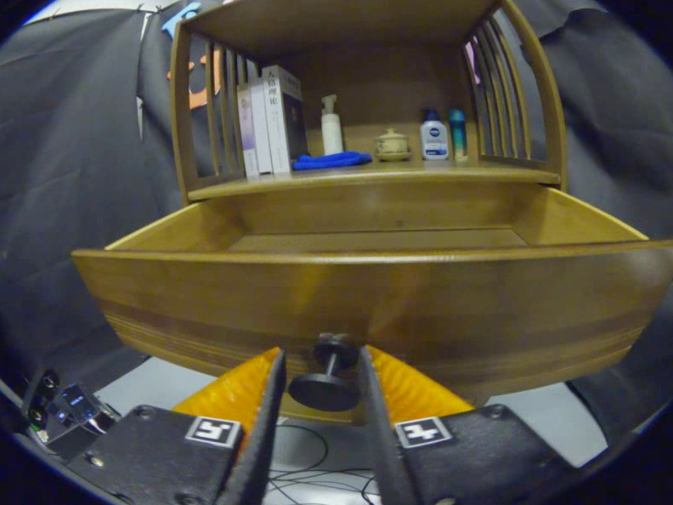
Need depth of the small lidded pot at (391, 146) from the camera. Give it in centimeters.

Depth: 54 cm.

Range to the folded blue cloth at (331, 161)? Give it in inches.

It's 21 in away.

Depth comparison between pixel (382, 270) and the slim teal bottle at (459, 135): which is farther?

It's the slim teal bottle at (459, 135).

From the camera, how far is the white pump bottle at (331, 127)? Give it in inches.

Depth: 22 in.

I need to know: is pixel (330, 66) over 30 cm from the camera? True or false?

True

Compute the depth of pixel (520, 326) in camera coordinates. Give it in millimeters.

Around 125 mm.

